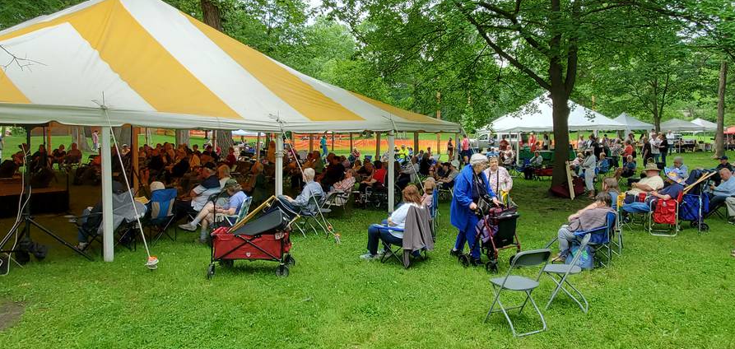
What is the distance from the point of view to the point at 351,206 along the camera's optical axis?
1027cm

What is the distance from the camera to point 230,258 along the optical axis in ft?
17.7

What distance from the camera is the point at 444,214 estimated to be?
9.09 meters

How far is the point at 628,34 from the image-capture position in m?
7.88

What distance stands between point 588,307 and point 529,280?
83cm

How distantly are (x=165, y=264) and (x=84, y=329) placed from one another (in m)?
1.81

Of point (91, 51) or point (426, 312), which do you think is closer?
point (426, 312)

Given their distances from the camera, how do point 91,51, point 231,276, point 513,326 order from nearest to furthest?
point 513,326, point 231,276, point 91,51

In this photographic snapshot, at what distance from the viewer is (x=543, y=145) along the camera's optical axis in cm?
2311

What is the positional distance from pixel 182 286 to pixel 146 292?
0.32 meters

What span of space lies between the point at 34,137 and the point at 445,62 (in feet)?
103

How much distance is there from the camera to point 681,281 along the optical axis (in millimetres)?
4833

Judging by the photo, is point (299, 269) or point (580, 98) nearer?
point (299, 269)

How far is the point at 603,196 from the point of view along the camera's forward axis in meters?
5.31

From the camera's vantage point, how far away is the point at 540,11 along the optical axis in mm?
8611

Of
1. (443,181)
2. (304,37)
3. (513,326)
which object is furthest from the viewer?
(304,37)

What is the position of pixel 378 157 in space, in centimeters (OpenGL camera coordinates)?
(37, 50, -1332)

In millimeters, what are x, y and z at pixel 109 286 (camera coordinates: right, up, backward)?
(-2532, -1095, -5004)

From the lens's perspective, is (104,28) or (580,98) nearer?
(104,28)

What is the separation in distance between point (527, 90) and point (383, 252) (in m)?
8.62

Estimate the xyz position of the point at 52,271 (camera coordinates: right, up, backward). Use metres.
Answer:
(-3.37, -1.03, -5.47)

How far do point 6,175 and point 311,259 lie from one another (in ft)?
29.8

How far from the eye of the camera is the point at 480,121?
1337 centimetres
